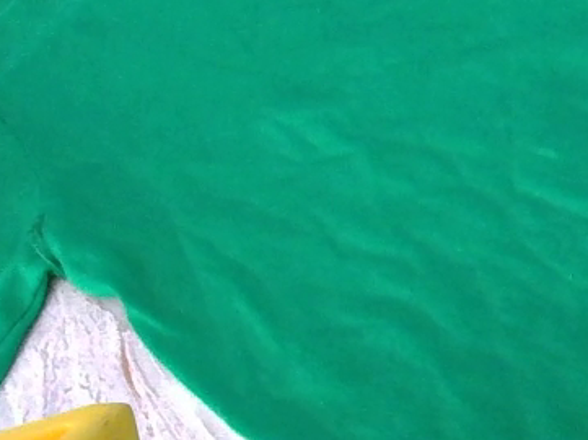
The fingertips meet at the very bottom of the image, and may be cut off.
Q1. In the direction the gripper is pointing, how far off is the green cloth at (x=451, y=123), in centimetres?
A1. Around 16.2 centimetres to go.

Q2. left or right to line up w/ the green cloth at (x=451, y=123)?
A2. right

